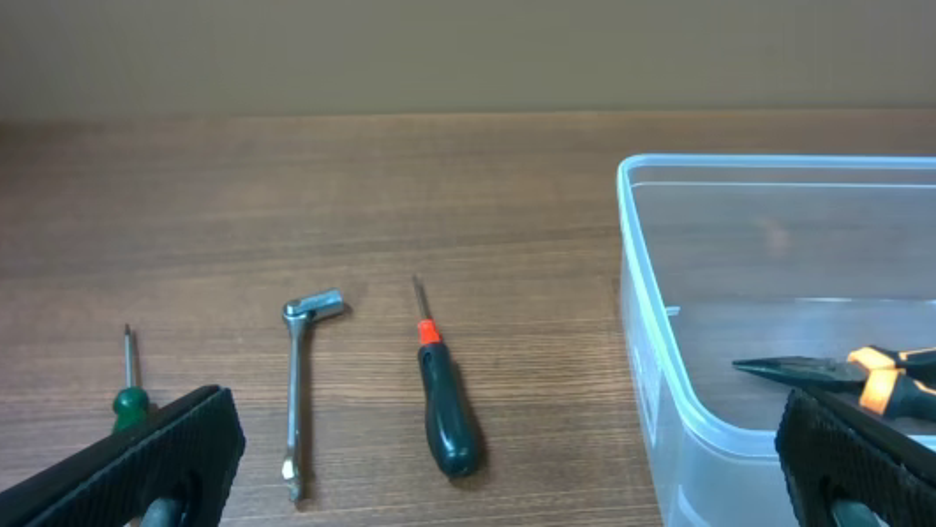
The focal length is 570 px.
**Question:** Which sits closer to the frame's right border: the green-handled screwdriver at (131, 402) or the wrench at (314, 307)?
1: the wrench
2: the green-handled screwdriver
**Answer:** 1: the wrench

**Question:** If the green-handled screwdriver at (131, 402) were pushed toward the left edge of the photo, would it get horizontally farther from the wrench at (314, 307)?
1: yes
2: no
**Answer:** 1: yes

